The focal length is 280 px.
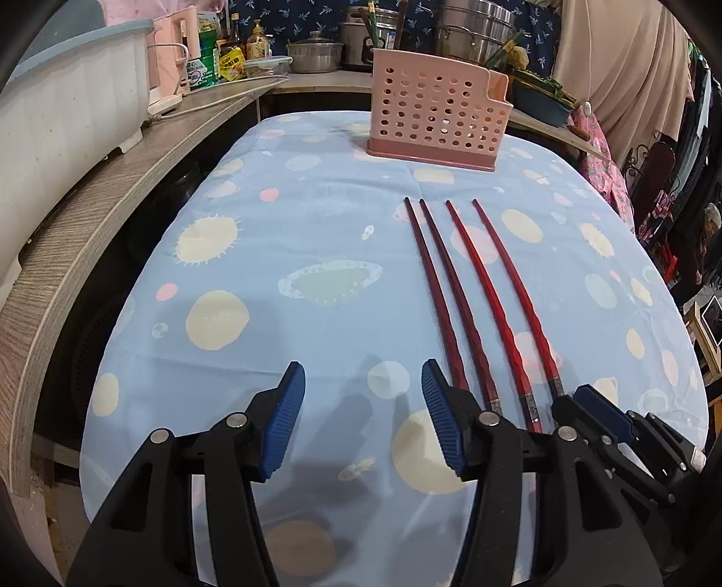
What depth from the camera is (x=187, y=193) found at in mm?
430

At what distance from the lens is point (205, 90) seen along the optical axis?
1.487ft

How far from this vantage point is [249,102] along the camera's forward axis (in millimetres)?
370

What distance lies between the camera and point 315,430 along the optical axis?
5.27 inches

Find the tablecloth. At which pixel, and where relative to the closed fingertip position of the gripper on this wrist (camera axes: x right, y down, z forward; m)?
[280, 253], offset (-0.064, -0.066, 0.081)

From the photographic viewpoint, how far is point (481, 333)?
17.6cm

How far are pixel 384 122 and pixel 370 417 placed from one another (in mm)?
327

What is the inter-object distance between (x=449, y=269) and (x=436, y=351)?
0.238ft

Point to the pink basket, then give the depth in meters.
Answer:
(435, 111), 0.278 meters

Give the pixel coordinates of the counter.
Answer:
[90,198]

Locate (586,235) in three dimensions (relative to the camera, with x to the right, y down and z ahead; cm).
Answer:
(29.3, -7.5, 26.8)

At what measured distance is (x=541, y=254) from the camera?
23.4 cm

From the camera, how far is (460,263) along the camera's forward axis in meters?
0.217

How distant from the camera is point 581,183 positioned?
388 millimetres

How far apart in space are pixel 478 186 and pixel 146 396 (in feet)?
1.253

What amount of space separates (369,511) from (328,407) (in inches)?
2.46

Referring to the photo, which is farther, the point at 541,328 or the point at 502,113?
the point at 502,113

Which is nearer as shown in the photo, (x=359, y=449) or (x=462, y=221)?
(x=359, y=449)

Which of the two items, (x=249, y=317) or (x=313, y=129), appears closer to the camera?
(x=249, y=317)

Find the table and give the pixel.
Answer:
(315, 226)

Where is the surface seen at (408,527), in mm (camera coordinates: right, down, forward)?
(24, 119, 102)
